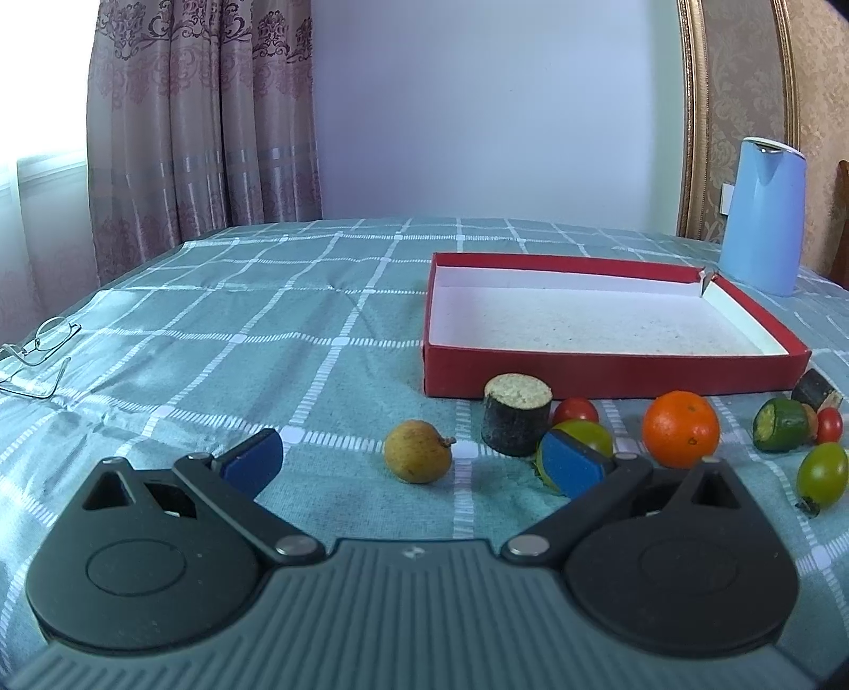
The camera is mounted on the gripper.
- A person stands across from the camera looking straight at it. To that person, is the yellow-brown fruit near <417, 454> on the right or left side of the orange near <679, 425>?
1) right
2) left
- 1
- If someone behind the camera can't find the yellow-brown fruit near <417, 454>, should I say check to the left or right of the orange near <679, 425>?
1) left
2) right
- 1
